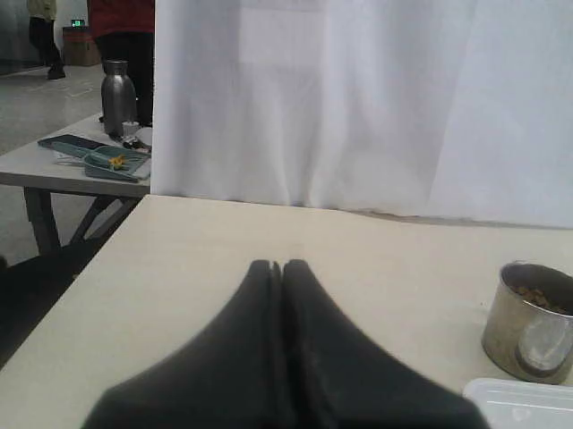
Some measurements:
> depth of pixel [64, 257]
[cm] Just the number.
61.6
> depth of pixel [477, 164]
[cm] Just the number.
66.3
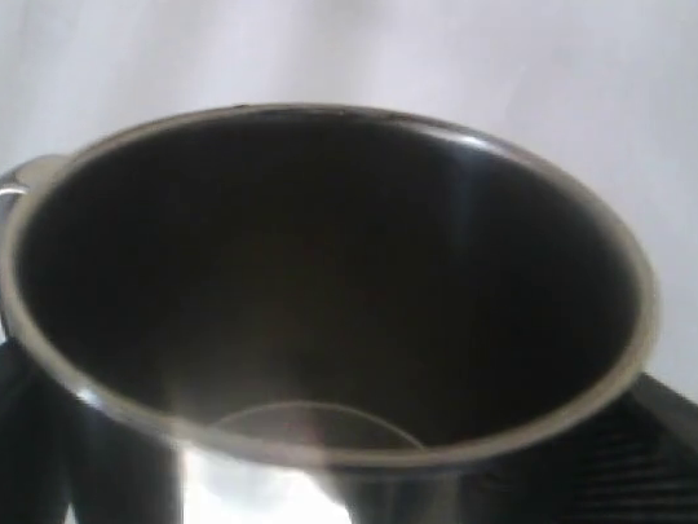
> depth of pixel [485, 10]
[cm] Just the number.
36.7
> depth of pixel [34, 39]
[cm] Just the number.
42.8
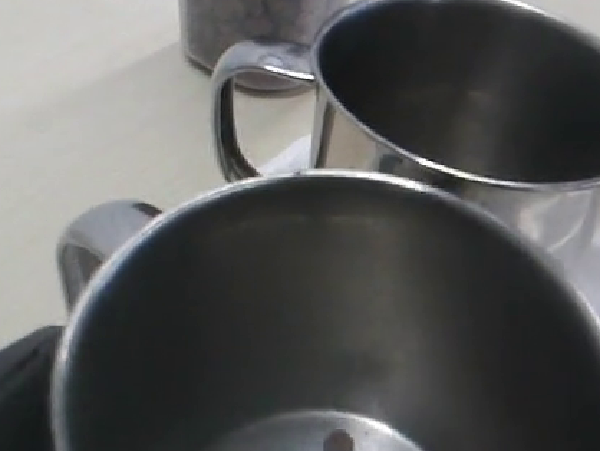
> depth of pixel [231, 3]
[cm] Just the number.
24.6
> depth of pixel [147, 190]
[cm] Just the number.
22.9
